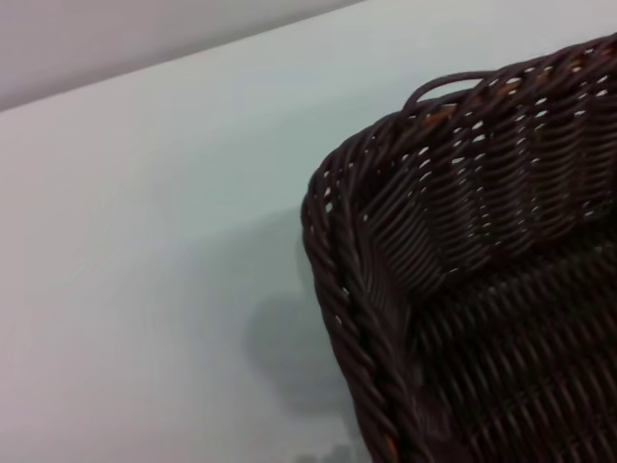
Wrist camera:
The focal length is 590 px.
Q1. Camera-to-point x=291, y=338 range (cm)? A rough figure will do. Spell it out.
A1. Thirty-three centimetres.

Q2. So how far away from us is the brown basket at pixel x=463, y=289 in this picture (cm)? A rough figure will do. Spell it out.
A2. Thirty-two centimetres.

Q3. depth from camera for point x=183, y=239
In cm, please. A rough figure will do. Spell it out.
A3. Thirty-seven centimetres.

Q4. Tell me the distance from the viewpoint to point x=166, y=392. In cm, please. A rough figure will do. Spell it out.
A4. Thirty-two centimetres.

